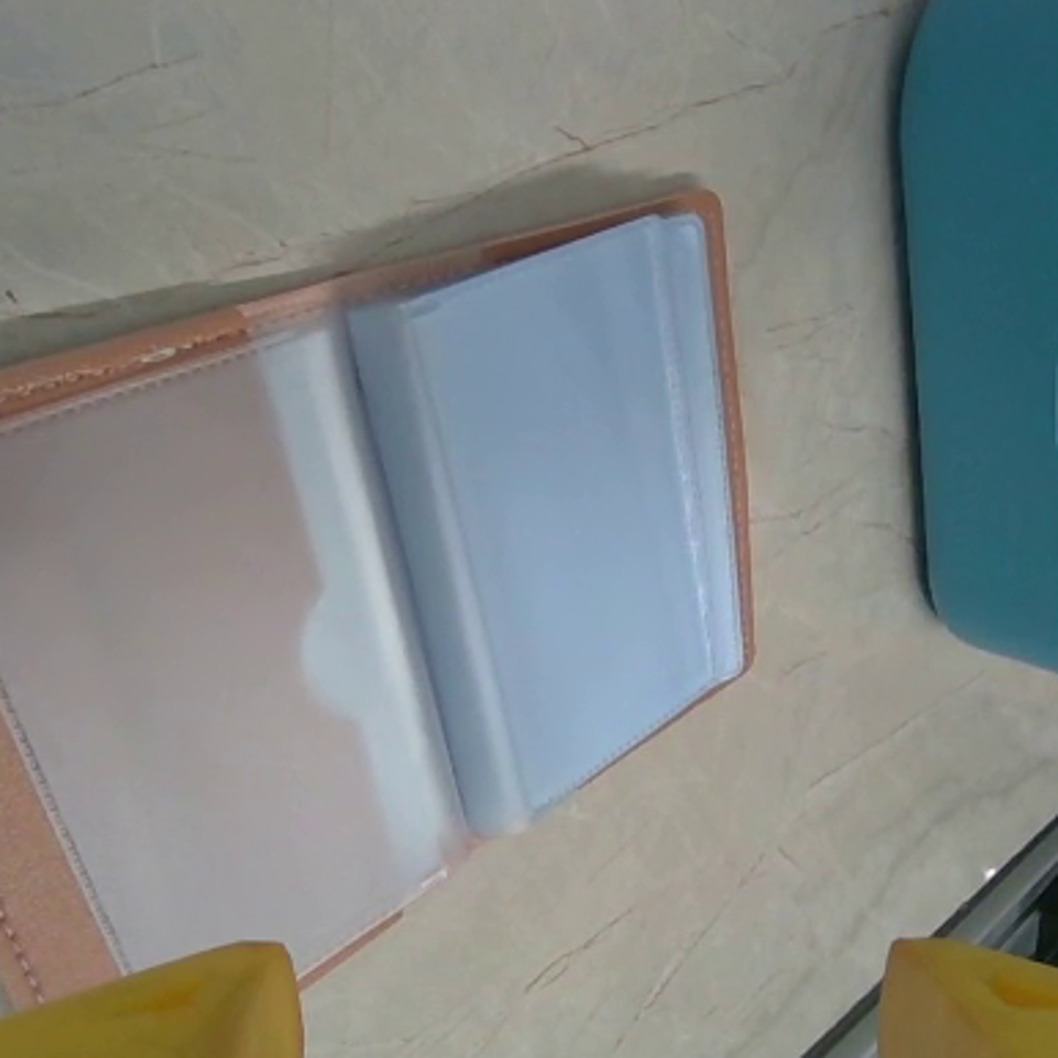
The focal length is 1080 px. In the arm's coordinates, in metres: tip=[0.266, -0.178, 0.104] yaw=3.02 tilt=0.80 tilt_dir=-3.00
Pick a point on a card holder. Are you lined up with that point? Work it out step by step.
Card holder: pixel (308, 645)
Spot straight below the gripper: (166, 736)
Offset right in the image ≈ 0.023 m
Offset up in the image ≈ 0.009 m
Image right, in the arm's axes = (cos(yaw), sin(yaw)) = (cos(3.02), sin(3.02)) = (-0.993, 0.121)
Image up, in the arm's axes = (-sin(yaw), cos(yaw)) = (-0.121, -0.993)
Move = offset right × image right + offset up × image up = 0.023 × (-0.993, 0.121) + 0.009 × (-0.121, -0.993) = (-0.024, -0.006) m
Goal = tip + move = (0.266, -0.178) + (-0.024, -0.006) = (0.242, -0.184) m
Length of the move = √((-0.024)² + (-0.006)²) = 0.025 m
Lined up (within 0.02 m)? 0.025 ≥ 0.02, so no
